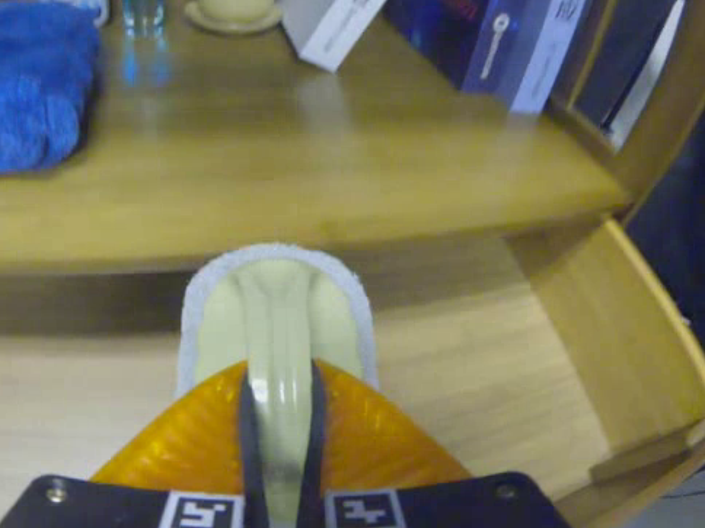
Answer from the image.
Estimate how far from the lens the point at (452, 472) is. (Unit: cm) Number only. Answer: 9.2
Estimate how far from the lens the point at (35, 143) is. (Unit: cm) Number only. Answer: 18.6
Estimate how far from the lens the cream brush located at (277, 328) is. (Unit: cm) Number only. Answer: 14.2
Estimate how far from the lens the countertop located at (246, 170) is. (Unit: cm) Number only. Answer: 24.2
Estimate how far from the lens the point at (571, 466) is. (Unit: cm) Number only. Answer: 28.4
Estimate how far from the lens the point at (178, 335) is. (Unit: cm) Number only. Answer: 29.7
